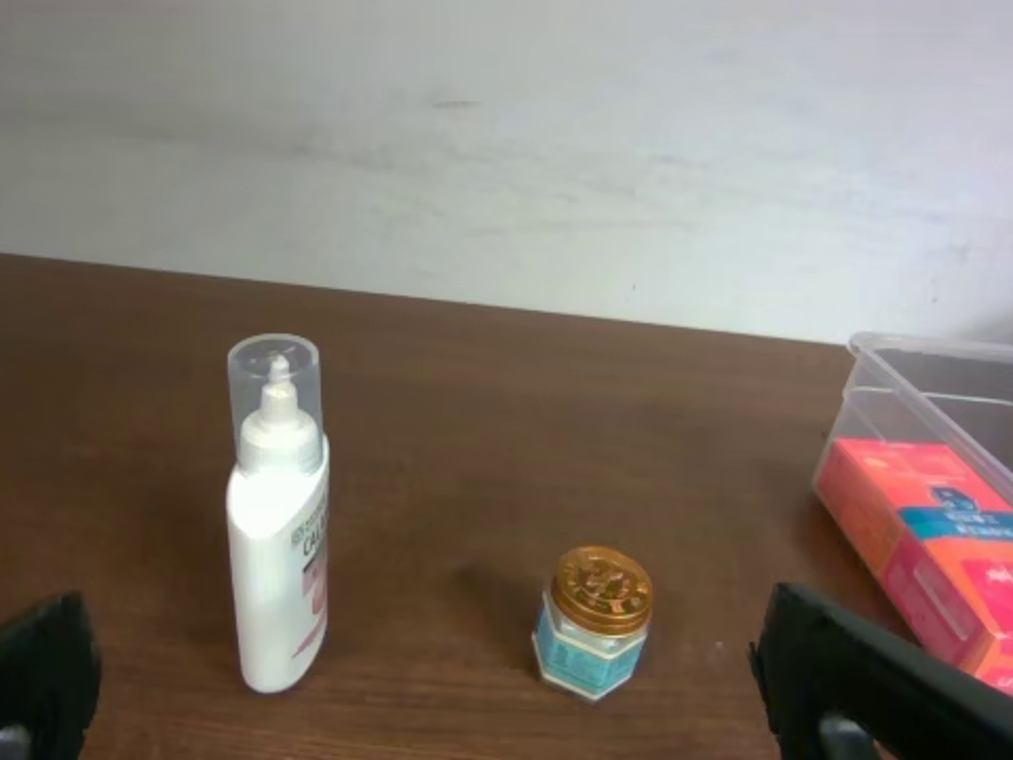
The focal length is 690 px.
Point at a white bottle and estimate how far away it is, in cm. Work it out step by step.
Position in the image: (279, 476)
Opposite edges: (228, 513), (325, 514)
Size in the image = sqrt((325 - 228)^2 + (514 - 513)^2) = 97 px
Physical size ≈ 3.4 cm
Depth = focal length * physical size / size in the image = 690 * 3.4 / 97 = 24.2 cm
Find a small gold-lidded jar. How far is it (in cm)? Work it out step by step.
Position in the image: (589, 636)
Opposite edges: (567, 689), (619, 553)
Size in the image = sqrt((619 - 567)^2 + (689 - 553)^2) = 146 px
Physical size ≈ 6.0 cm
Depth = focal length * physical size / size in the image = 690 * 6.0 / 146 = 28.4 cm
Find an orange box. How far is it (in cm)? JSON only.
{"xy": [997, 600], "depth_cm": 28.9}
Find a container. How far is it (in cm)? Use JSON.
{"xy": [988, 404], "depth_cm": 39.7}
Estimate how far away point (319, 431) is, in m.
0.238
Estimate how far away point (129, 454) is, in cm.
39.3
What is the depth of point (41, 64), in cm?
56.5
